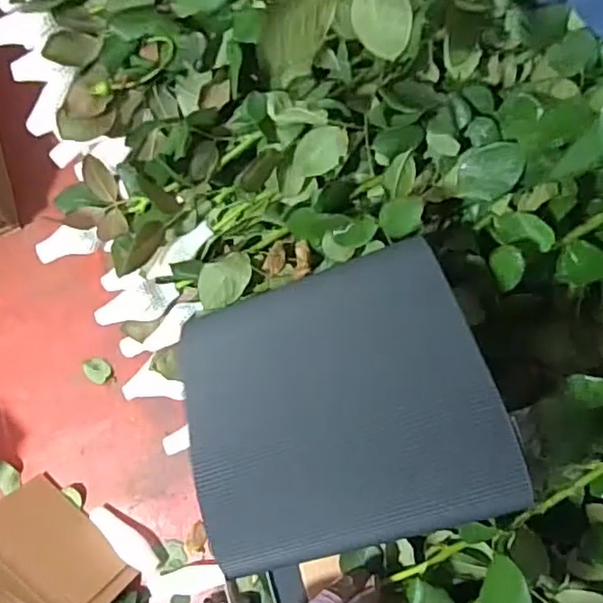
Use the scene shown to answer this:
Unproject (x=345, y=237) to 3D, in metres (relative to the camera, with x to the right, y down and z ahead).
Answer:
(0.036, -0.050, 0.538)

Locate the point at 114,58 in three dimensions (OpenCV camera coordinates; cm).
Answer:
(-17.1, -21.0, 56.9)

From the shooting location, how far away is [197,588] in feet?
1.792

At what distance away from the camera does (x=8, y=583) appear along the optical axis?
492mm

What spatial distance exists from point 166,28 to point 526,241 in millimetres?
360

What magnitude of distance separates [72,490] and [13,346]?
0.176 metres

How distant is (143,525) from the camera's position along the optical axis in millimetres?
563

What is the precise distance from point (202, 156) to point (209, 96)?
67mm

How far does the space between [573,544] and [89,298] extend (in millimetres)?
515

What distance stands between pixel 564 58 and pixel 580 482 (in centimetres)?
33.5

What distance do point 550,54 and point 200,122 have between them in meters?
0.296

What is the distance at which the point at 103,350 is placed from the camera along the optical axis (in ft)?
2.016

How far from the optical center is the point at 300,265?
0.550m

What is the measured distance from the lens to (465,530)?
45.2 cm

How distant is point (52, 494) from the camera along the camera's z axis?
572 mm

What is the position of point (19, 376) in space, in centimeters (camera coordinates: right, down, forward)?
(-31.4, 8.6, 62.4)

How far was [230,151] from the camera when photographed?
564 millimetres

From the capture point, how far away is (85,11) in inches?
22.87
